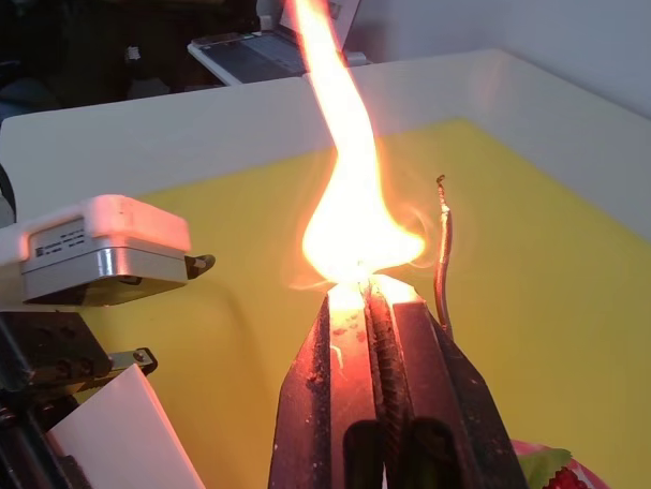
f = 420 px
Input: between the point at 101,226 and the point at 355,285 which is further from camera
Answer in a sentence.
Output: The point at 101,226 is farther.
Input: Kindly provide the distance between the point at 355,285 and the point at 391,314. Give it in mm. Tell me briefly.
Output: Roughly 12 millimetres.
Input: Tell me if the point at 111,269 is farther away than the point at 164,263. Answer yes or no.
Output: no
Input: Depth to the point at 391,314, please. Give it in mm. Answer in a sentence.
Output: That's 78 millimetres.
